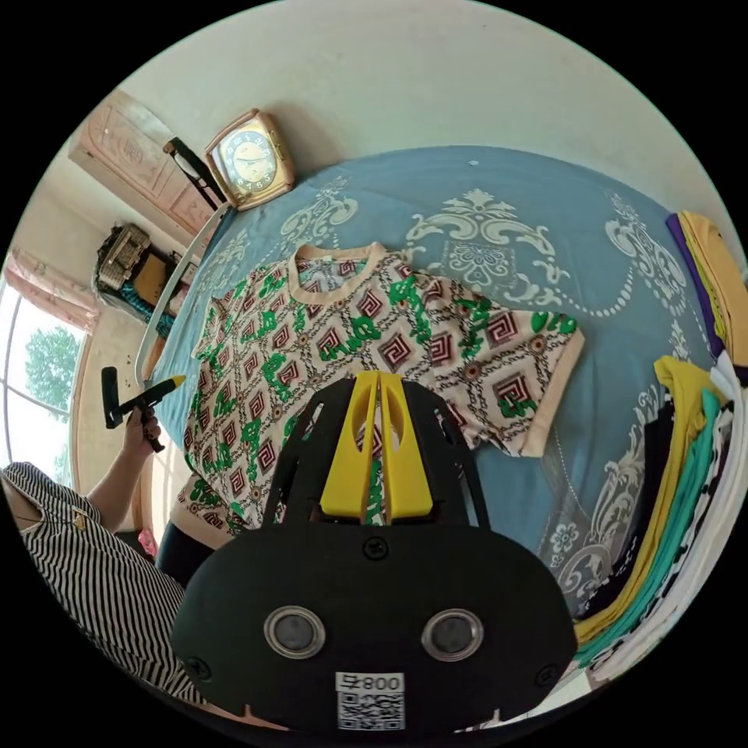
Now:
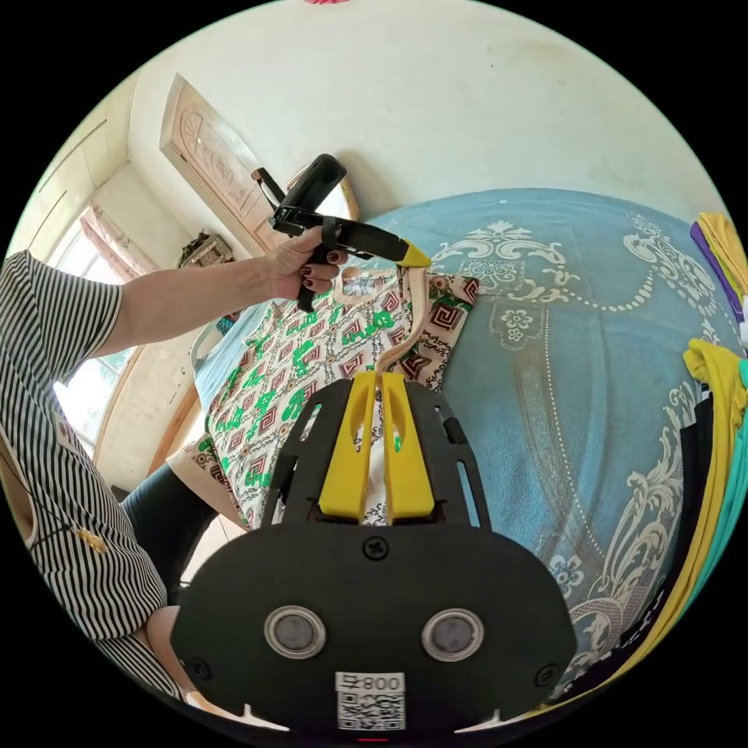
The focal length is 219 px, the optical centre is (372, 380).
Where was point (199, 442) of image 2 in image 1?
[191, 487]
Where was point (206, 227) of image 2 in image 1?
[118, 220]
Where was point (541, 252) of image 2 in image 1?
[530, 237]
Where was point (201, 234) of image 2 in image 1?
[114, 228]
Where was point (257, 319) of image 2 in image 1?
[198, 322]
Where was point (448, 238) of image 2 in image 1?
[420, 208]
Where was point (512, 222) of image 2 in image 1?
[491, 192]
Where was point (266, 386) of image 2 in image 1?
[245, 413]
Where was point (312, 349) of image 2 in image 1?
[286, 365]
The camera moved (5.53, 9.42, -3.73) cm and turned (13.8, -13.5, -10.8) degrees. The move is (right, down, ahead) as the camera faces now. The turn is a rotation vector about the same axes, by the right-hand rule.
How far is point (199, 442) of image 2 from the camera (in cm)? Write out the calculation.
Same point in image 1: (191, 487)
Lens distortion: too large to triangulate
Depth by eye ≈ 38.5 cm
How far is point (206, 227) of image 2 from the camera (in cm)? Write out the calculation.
Same point in image 1: (118, 220)
Lens distortion: too large to triangulate
Depth by eye ≈ 156.5 cm
